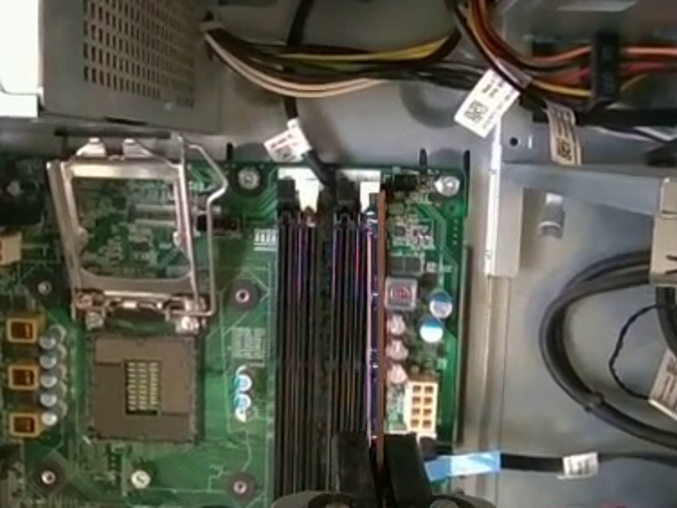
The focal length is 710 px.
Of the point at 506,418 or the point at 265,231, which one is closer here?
the point at 265,231

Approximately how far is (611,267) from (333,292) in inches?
4.08

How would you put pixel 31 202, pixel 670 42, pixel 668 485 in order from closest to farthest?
pixel 670 42 < pixel 31 202 < pixel 668 485

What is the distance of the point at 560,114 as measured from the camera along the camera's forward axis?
22.5 centimetres

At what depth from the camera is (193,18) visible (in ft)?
0.723

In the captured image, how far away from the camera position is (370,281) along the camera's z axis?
0.267 metres

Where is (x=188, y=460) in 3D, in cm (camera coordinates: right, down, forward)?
(-5.8, 7.9, 27.3)

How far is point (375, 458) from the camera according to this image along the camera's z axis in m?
0.154

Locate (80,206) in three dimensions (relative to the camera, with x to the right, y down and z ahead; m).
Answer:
(-0.092, -0.017, 0.252)

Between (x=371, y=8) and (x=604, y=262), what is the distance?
0.128 meters

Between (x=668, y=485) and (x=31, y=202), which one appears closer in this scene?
(x=31, y=202)

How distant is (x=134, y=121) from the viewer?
165 mm

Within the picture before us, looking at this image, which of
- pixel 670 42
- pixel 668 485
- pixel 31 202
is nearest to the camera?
pixel 670 42

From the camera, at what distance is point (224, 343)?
26.6cm

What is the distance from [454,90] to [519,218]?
5.3cm

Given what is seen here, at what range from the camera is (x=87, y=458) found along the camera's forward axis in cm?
27.4

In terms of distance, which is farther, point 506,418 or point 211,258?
point 506,418

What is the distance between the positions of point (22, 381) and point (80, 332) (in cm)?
2.8

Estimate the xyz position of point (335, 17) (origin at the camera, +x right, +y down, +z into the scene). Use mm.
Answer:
(-1, -86, 257)

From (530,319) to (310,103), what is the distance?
4.64 inches

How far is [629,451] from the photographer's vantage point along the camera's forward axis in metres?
0.278

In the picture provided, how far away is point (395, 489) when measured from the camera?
12.9 cm
